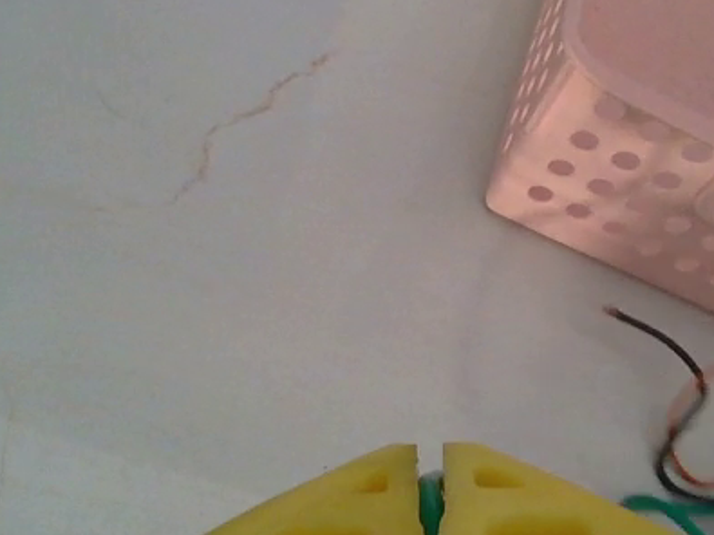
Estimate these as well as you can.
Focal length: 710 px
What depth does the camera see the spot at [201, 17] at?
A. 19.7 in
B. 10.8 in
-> B.
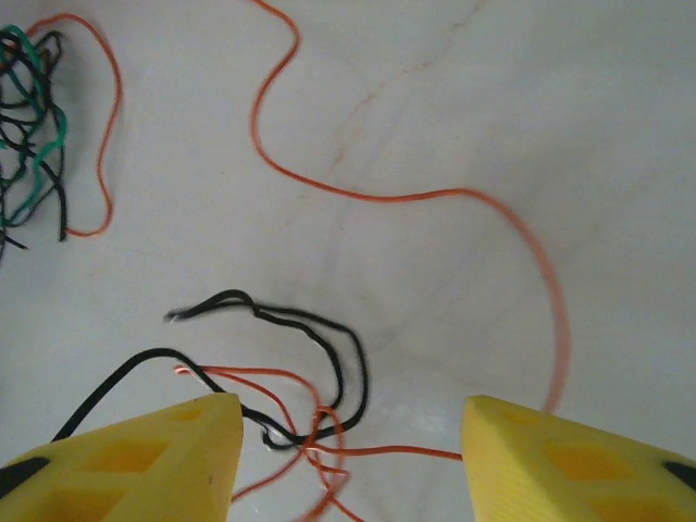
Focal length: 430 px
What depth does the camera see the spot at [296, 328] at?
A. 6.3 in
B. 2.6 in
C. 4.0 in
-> A.
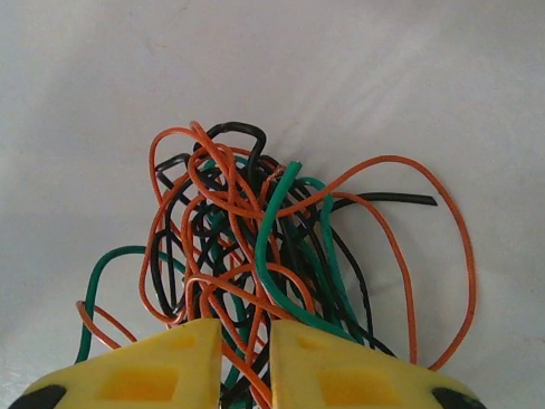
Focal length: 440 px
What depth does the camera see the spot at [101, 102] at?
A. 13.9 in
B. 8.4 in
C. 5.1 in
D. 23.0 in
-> B.
